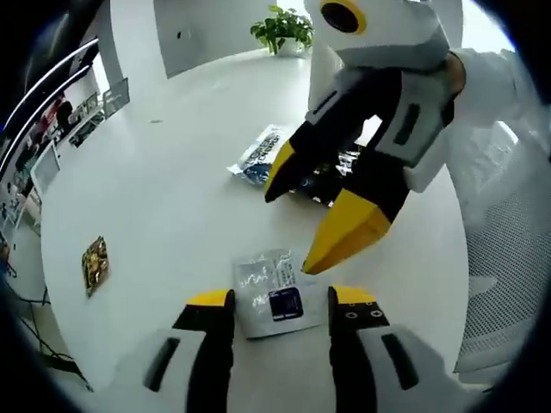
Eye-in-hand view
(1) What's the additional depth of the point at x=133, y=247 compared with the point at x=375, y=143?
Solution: Approximately 2.6 inches.
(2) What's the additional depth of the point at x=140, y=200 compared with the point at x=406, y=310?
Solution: Approximately 2.8 inches.
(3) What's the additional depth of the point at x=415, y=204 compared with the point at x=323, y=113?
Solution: Approximately 1.9 inches.
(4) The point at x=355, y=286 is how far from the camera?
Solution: Approximately 4.7 inches.
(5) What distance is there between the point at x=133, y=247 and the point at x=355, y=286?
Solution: Approximately 8.3 inches.
